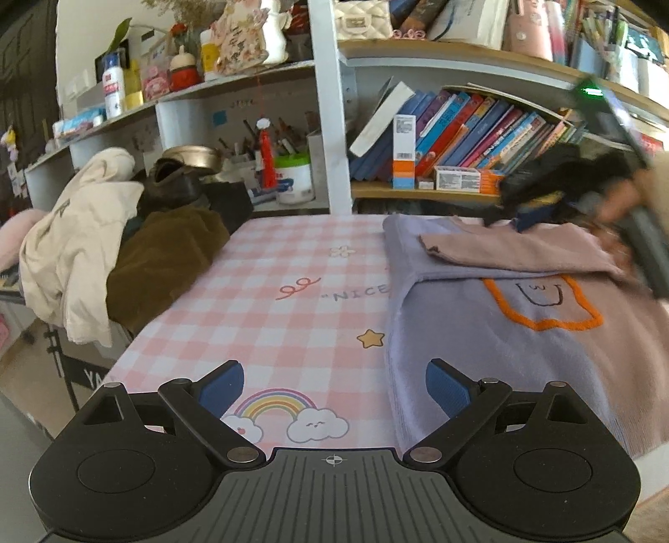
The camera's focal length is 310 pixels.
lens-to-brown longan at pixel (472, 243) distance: Not in the image
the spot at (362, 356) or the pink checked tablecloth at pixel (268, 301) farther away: The pink checked tablecloth at pixel (268, 301)
